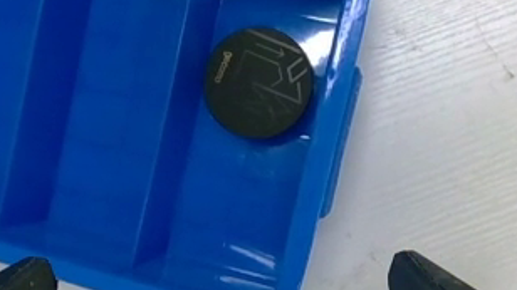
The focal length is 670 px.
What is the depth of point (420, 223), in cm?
38.3
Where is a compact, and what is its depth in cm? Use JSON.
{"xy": [262, 82], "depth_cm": 36.7}
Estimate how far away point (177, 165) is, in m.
0.392
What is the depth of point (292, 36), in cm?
39.0
